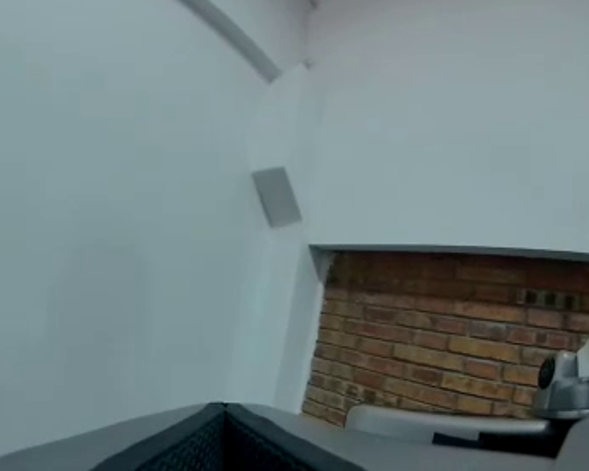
Where along the depth axis is the spot at x=369, y=93, counting from the camera? A rough figure will do.
=> approx. 41 inches
Relative to the camera, is the spot at x=168, y=405 farther off than the spot at x=236, y=183?
=> no
From where this photo was taken, how far away is the spot at x=122, y=232? A rough figure will do.
=> approx. 21 inches
Quick one: the spot at x=205, y=277 or the spot at x=398, y=169, which is farther out from the camera?
=> the spot at x=398, y=169
Find out if the spot at x=244, y=94 is farther than 17 inches from the camera
=> yes
Any idea how far the spot at x=398, y=169 is from the spot at x=244, y=94? A rough figure will do.
=> approx. 25 inches
